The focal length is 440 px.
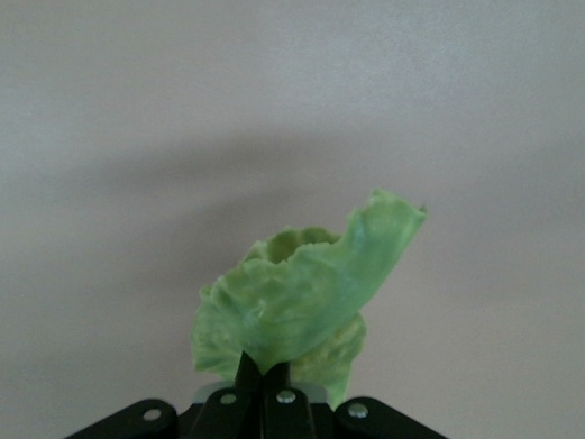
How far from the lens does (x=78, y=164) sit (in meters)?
0.34

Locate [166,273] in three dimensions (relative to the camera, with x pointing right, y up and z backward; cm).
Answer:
(-10.4, -4.4, -36.3)

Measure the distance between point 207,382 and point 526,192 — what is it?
30.9 centimetres

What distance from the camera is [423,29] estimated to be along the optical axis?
0.30 metres

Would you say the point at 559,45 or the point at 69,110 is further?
the point at 69,110

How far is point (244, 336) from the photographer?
0.14 m

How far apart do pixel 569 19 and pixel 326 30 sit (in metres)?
0.17

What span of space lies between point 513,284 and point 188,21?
1.066ft

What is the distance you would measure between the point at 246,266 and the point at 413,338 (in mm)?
269

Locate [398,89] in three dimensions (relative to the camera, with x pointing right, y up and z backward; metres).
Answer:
(0.078, 0.096, -0.315)

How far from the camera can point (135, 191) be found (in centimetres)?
34.5

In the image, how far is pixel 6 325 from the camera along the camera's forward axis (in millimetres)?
383

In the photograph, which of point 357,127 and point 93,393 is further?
point 93,393

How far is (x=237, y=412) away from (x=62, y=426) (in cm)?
38.4

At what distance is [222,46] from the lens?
0.31m

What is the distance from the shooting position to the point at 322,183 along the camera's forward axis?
1.100ft

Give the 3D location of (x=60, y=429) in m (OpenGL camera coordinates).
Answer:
(-0.216, -0.195, -0.411)

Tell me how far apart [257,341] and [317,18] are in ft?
0.81

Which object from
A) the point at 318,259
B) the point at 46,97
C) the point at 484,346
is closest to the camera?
the point at 318,259

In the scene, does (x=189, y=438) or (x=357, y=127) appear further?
(x=357, y=127)

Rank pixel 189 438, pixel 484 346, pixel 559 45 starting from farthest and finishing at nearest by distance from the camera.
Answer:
1. pixel 484 346
2. pixel 559 45
3. pixel 189 438

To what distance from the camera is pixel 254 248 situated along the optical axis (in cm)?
15.6

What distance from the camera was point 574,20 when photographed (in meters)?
0.29
